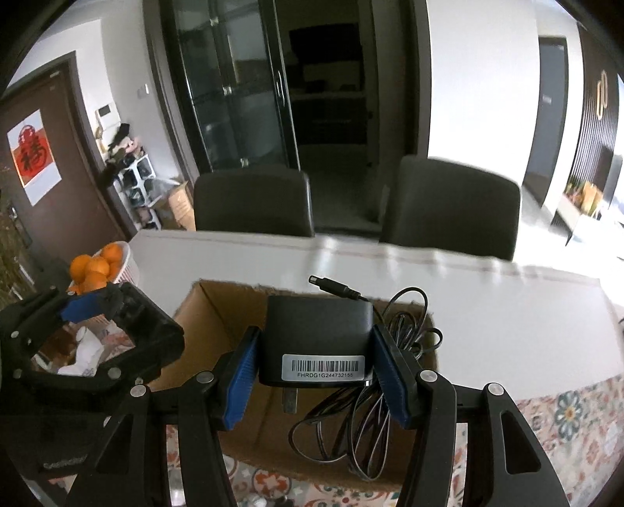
Which one is more in the foreground, the spot at x=206, y=252 or the spot at x=442, y=355?
spot at x=442, y=355
depth from camera for the spot at x=478, y=256
[centimeters]
54
how far is the spot at x=206, y=252 from the spot at x=312, y=258 in real life
[centimeters]
25
Of the two, the spot at x=350, y=268 and the spot at x=288, y=212, which one is farther back?
spot at x=288, y=212
What's the length of the vector from the spot at x=288, y=212 to the spot at x=117, y=265? [centimeters]
45
The spot at x=478, y=256 from the spot at x=350, y=268, distance? [centimeters]
39
